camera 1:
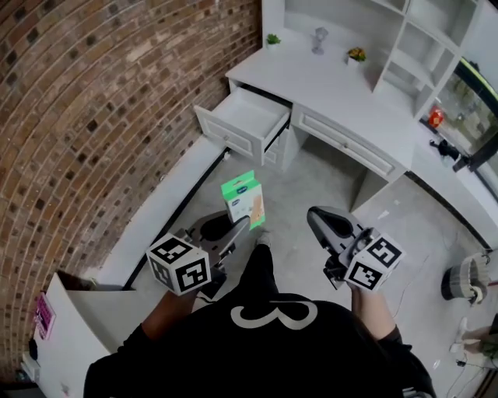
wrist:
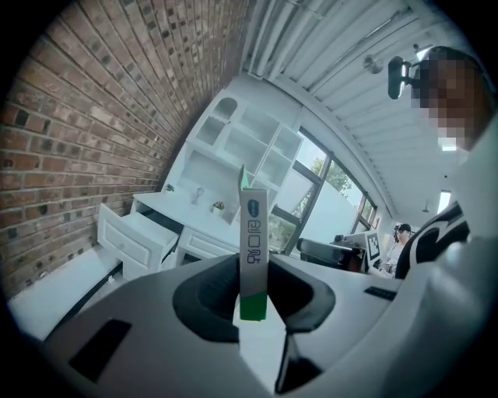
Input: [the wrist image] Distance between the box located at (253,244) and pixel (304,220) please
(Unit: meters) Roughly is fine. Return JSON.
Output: {"value_m": 2.1}
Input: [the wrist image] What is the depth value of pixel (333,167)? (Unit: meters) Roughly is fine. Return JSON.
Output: {"value_m": 2.1}
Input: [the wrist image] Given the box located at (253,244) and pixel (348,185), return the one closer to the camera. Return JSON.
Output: {"value": "box located at (253,244)"}
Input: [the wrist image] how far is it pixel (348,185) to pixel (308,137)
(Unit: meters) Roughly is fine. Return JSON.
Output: {"value_m": 1.5}
